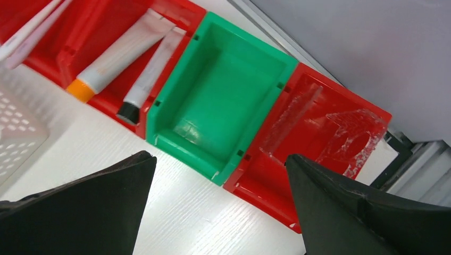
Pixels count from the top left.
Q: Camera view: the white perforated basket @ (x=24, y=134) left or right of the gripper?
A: left
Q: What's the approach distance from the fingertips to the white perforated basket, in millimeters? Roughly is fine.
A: 105 millimetres
